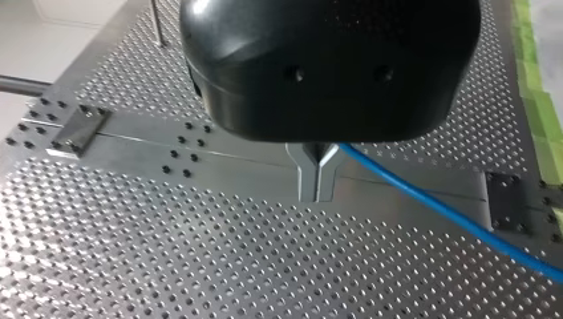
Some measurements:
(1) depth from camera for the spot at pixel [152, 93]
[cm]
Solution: Approx. 67.3 cm
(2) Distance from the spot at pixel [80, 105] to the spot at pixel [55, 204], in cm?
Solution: Approx. 18.7 cm
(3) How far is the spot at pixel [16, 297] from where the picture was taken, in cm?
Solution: Approx. 45.1 cm
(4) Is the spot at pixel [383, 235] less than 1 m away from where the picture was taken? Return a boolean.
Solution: True
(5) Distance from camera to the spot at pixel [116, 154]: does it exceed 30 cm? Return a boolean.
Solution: True
